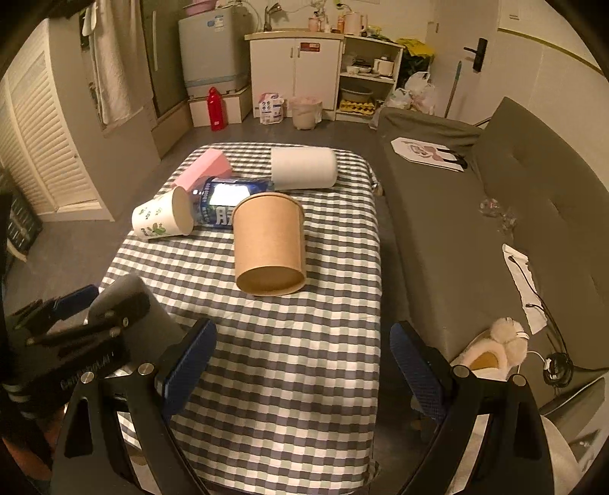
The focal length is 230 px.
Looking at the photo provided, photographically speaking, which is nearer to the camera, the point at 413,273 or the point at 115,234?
the point at 413,273

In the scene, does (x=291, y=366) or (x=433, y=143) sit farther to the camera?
(x=433, y=143)

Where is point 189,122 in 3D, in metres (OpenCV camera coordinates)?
(-1.033, -1.194, 1.660)

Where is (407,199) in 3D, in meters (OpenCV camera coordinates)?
(0.344, -0.188, 0.718)

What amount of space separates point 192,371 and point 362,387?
0.596 ft

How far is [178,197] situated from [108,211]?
3.839 ft

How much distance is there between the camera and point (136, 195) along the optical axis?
116.1 centimetres

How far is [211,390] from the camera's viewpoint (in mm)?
197

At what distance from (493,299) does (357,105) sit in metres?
1.856

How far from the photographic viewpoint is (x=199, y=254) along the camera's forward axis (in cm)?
29.8

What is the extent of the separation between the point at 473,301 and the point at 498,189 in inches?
22.85

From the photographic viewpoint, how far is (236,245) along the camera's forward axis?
0.243m

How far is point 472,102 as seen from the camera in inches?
36.93

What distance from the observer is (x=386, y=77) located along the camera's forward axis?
146.7cm

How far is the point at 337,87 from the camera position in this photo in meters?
1.538

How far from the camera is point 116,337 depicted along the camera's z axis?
0.091 m

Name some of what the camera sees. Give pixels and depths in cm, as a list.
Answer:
- grey cup (152, 329): 15.6 cm
- grey sofa (476, 213): 68.8 cm

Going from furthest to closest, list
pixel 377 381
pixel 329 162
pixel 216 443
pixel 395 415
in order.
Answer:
pixel 395 415 > pixel 329 162 > pixel 377 381 > pixel 216 443
